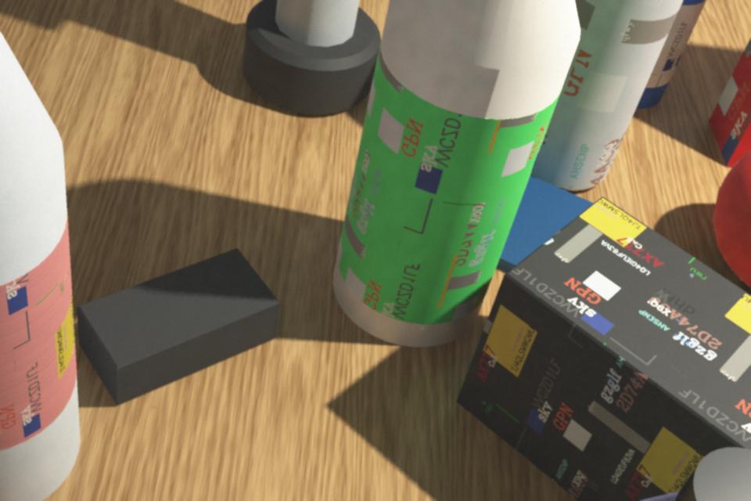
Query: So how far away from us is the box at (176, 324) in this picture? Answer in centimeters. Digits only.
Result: 39.4
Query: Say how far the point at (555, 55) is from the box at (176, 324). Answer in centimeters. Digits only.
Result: 17.2
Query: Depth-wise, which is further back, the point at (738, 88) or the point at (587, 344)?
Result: point at (738, 88)
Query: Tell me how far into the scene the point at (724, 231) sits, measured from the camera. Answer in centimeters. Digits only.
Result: 47.6
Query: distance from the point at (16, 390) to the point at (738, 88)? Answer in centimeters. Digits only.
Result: 41.1
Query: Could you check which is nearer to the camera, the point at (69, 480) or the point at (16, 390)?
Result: point at (16, 390)
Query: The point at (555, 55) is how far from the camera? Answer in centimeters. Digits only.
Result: 34.3
